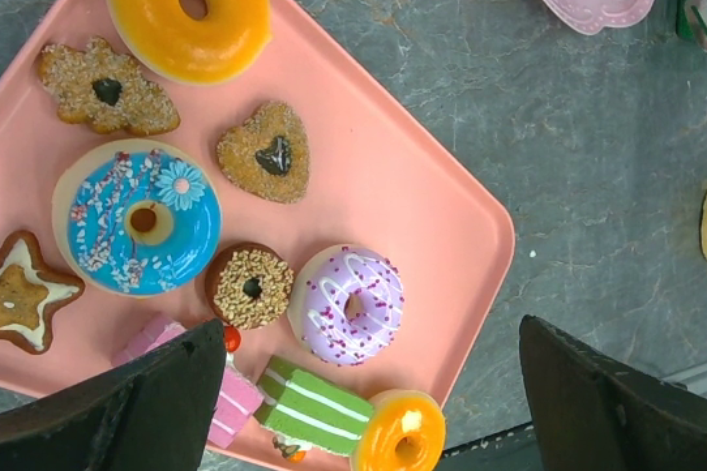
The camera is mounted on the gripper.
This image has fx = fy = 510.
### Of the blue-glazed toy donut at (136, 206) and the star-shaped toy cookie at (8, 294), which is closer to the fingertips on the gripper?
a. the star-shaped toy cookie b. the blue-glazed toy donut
b.

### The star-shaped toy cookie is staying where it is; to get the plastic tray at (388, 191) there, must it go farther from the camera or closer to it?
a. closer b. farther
a.

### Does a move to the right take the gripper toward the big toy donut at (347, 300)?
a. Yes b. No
b.

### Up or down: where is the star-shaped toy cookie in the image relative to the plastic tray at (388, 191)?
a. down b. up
a.

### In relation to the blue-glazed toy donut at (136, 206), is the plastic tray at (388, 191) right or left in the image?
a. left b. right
b.

